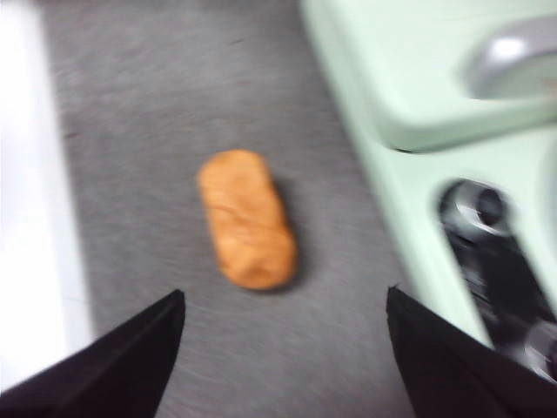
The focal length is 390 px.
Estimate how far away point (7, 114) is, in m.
0.30
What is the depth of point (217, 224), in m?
0.25
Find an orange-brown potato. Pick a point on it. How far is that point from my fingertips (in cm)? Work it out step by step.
Where the fingertips would meet: at (288, 301), depth ≈ 12.3 cm
Orange-brown potato: at (254, 243), depth ≈ 24.5 cm
Forward = object depth - fingertip depth = 24.5 - 12.3 = 12.2 cm
Right of the fingertips ≈ -2.0 cm
Down from the fingertips ≈ -0.7 cm
Distance = √(forward² + right² + down²) = √(12.2² + (-2.0)² + (-0.7)²) = 12.4 cm
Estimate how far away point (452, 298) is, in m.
0.23
